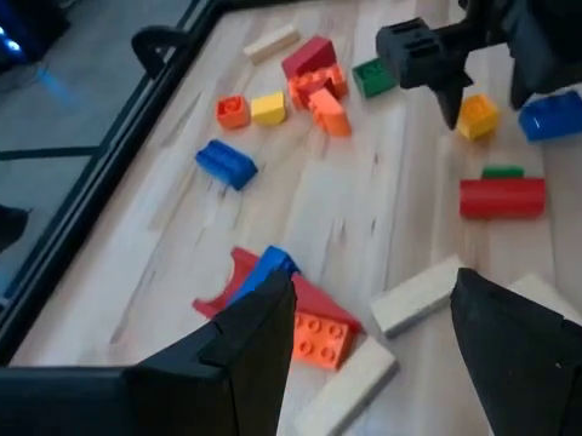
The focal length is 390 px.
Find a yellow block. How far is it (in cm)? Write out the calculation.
Location: (475, 114)
Edges: (473, 141), (484, 95)
Size in the image = √((484 - 473)² + (141 - 95)²) = 47 px
Physical size ≈ 4.5 cm
Depth = focal length × physical size / size in the image = 390 × 4.5 / 47 = 37.3 cm
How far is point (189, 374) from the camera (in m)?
0.048
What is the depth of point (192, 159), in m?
0.453
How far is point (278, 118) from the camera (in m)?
0.442
